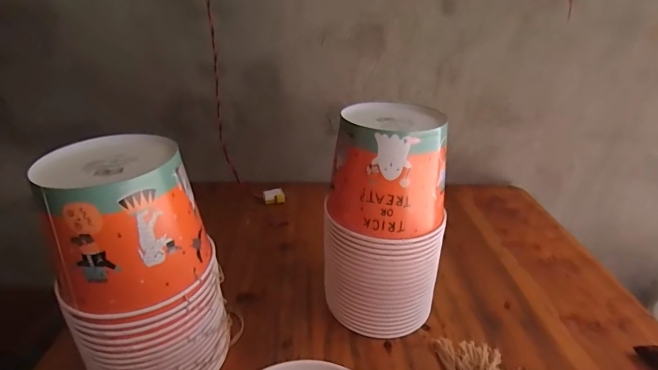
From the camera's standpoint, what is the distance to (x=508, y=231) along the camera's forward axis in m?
0.75

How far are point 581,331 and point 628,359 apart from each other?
0.191 ft

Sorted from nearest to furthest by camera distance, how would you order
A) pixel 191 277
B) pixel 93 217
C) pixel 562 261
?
pixel 93 217, pixel 191 277, pixel 562 261

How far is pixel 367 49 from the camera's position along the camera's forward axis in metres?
0.82

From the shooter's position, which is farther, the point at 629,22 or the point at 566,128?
the point at 566,128

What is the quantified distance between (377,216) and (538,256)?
1.324ft

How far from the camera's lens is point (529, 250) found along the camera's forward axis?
70.0cm

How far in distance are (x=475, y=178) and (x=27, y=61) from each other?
109.7 cm

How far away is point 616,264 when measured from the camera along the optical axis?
1100 millimetres

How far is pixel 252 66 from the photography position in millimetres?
830

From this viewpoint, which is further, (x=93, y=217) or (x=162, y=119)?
(x=162, y=119)

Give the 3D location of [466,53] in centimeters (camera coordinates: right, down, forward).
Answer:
(29.2, -28.1, 81.5)

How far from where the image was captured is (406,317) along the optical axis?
534mm

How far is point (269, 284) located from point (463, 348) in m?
0.30

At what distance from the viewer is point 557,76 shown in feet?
2.72

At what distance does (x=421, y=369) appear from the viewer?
487 mm

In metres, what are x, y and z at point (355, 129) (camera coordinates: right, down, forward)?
(0.031, -0.065, 0.445)

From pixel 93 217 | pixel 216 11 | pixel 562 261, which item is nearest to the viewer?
pixel 93 217

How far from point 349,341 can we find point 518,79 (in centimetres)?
66.9

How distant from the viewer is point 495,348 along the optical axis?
50.7 cm

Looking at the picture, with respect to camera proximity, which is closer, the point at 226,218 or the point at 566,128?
the point at 226,218

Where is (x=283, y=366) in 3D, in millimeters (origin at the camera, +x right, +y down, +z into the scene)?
(-40, 162, 342)

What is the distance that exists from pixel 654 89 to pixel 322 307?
0.88 metres
